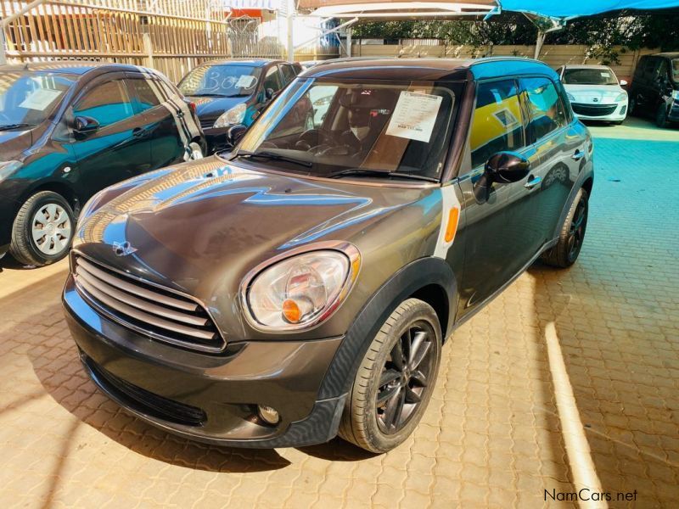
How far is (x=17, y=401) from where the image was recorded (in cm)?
286

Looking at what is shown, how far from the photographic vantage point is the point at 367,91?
3154 millimetres

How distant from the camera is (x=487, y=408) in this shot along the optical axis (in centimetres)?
290

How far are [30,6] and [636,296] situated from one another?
8.92 m

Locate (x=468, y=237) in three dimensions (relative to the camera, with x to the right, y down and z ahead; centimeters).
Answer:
(68, -9, 273)

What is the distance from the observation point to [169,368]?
2.01 metres

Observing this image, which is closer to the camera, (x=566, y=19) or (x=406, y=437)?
(x=406, y=437)

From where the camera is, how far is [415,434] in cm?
269

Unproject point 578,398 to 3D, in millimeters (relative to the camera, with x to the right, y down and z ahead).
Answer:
(1392, 838, 3029)

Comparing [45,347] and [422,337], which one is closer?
[422,337]

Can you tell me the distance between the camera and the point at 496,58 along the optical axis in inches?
133

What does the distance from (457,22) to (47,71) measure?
2326 centimetres

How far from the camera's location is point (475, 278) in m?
2.95

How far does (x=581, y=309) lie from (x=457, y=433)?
2006 mm

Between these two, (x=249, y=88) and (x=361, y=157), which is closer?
(x=361, y=157)

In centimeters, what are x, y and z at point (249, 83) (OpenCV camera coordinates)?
(-150, -287, 871)

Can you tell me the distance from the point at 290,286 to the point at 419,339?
813 mm

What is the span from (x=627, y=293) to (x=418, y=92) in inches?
110

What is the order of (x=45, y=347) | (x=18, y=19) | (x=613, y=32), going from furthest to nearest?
1. (x=613, y=32)
2. (x=18, y=19)
3. (x=45, y=347)

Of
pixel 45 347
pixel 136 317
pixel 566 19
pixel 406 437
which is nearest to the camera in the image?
pixel 136 317

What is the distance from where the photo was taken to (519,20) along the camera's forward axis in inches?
919

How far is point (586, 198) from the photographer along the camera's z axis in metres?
4.80

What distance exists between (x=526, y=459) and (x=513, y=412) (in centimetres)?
36
